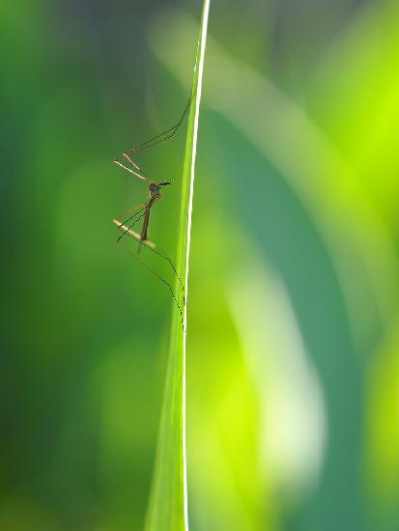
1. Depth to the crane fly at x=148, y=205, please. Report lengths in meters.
~0.210 meters
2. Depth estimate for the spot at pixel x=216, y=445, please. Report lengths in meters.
~0.194 meters
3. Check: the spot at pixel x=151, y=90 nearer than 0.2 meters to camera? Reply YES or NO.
NO
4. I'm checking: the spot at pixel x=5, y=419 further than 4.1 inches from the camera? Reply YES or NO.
YES
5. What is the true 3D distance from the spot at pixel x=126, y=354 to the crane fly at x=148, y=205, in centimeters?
~3.1 centimeters
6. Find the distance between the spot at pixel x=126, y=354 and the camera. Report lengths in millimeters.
~218 millimeters
